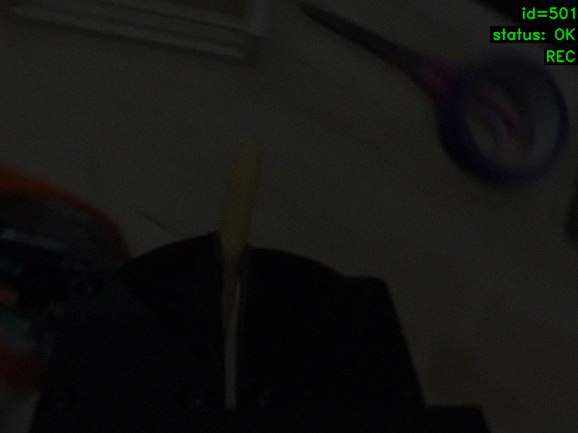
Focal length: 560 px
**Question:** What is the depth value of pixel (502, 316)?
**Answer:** ~43.5 cm

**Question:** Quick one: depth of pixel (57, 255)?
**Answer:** ~30.8 cm

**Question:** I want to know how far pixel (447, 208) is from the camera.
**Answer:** ~44.3 cm

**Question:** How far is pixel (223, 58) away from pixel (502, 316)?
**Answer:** ~28.1 cm

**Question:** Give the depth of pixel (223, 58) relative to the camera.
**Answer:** ~40.8 cm

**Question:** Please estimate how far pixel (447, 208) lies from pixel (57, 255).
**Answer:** ~28.7 cm

